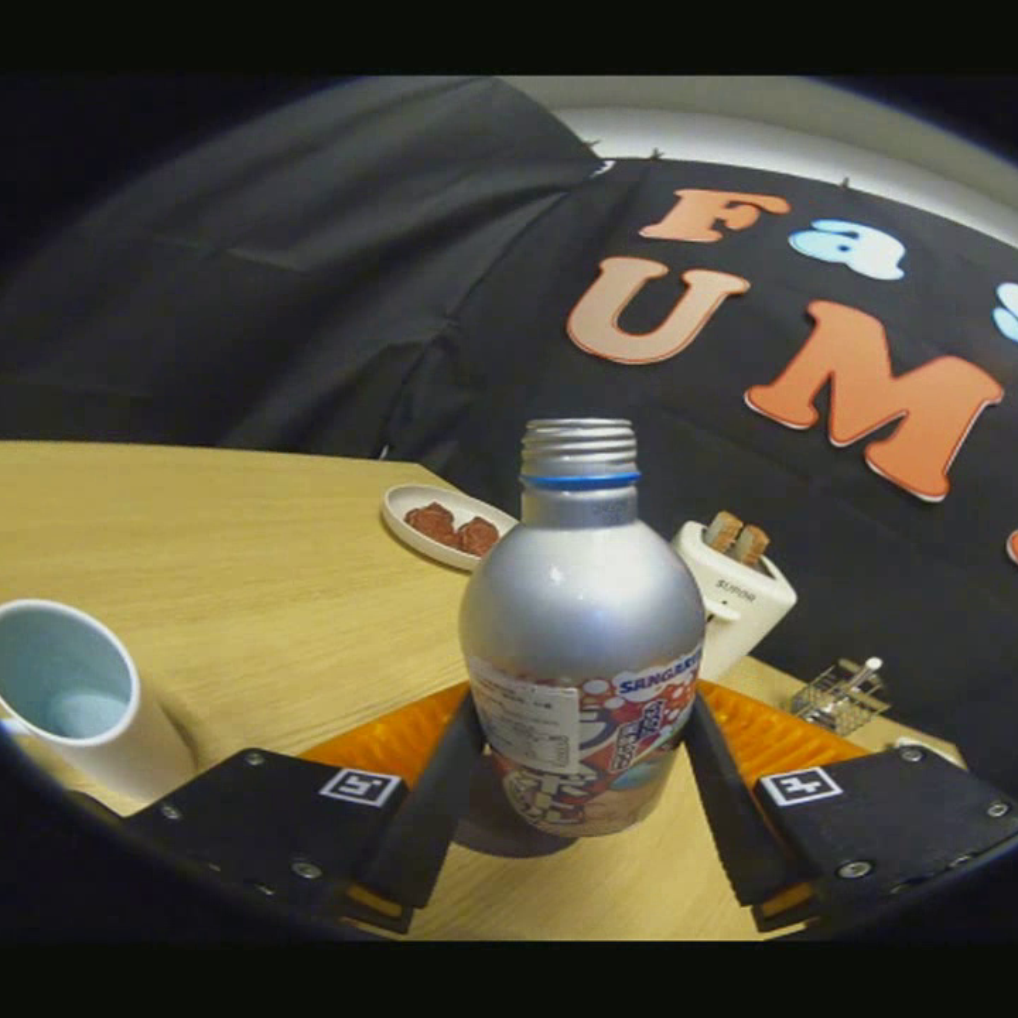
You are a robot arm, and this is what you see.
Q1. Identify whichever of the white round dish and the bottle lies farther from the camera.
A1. the white round dish

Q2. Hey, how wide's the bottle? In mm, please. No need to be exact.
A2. approximately 60 mm

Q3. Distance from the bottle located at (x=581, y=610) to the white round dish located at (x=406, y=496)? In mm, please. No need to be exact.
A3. approximately 511 mm

